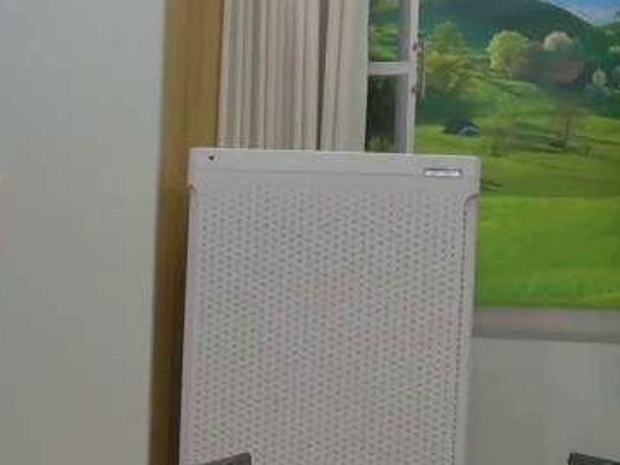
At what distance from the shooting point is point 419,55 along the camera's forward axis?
1.791 m

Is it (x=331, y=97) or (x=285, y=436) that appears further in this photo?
(x=331, y=97)

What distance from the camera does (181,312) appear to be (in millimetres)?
1432

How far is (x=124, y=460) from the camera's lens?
4.367 ft

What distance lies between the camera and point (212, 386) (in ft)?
4.208

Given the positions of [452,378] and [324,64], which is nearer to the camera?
[452,378]

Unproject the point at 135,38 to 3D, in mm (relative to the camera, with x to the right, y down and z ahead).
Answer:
(-334, -370, 1400)

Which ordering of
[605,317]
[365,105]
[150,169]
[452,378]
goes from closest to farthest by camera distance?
[452,378] → [150,169] → [605,317] → [365,105]

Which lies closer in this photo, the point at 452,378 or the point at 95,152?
the point at 452,378

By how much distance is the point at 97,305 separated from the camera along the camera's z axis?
1367mm

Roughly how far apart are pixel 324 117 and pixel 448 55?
38.0 centimetres

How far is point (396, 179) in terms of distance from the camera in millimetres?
1262

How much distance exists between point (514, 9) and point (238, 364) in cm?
114.9

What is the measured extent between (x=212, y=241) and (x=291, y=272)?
161 mm

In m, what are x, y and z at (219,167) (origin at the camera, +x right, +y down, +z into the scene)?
(-0.167, -0.117, 1.315)

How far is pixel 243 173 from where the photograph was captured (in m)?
1.308

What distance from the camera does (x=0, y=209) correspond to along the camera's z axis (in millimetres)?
1420

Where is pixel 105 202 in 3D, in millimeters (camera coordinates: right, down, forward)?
(-395, -55, 1382)

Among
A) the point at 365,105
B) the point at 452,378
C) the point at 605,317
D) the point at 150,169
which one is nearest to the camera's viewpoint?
the point at 452,378

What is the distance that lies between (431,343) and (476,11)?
96.5cm

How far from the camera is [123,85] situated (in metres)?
1.396

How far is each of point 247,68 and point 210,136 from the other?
0.198 metres

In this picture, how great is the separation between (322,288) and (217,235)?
222mm
